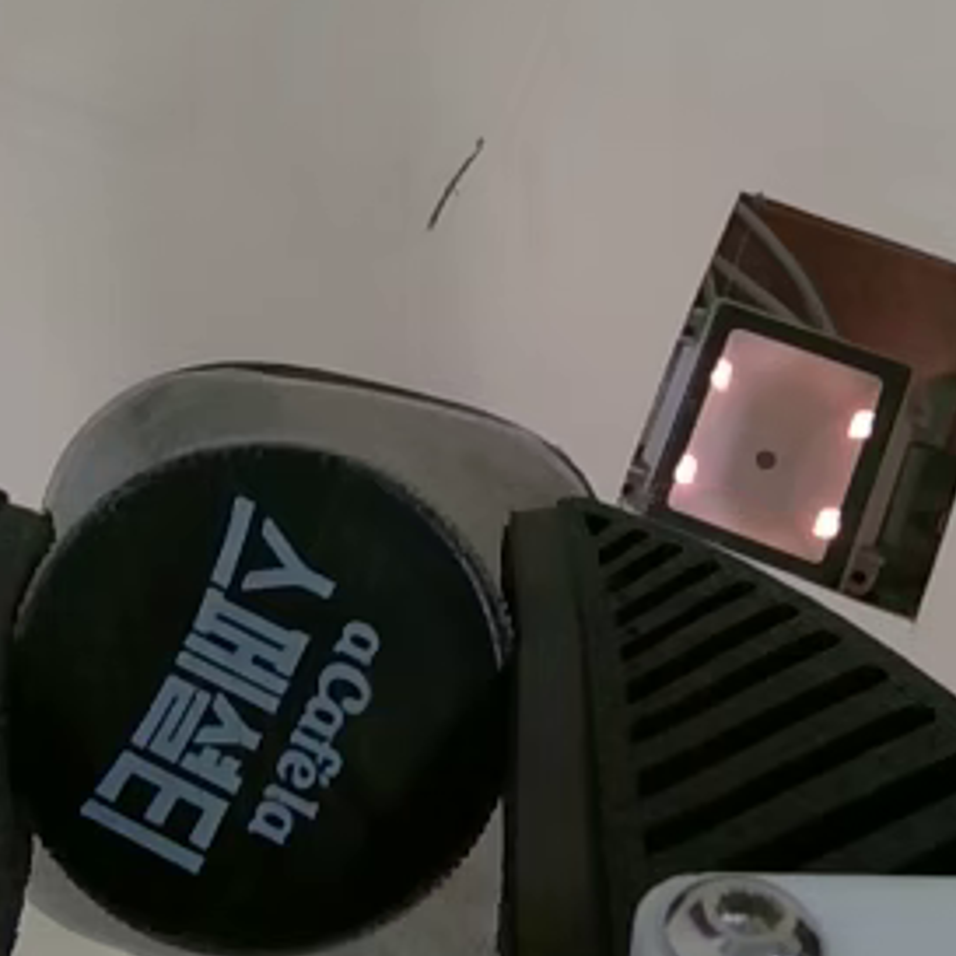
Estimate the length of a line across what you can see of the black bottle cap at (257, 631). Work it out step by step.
Physical size ≈ 3.8 cm
Opposite edges: (257, 446), (257, 954)
Size in pixels = 954 - 446 = 508 px
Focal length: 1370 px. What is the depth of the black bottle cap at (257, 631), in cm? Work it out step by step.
Depth = focal length × physical size / size in pixels = 1370 × 3.8 / 508 = 10.2 cm
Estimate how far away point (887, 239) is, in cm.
27.6
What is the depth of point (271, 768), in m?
0.10
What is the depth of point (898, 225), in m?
0.28
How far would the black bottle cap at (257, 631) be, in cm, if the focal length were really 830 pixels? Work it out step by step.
Depth = focal length × physical size / size in pixels = 830 × 3.8 / 508 = 6.2 cm
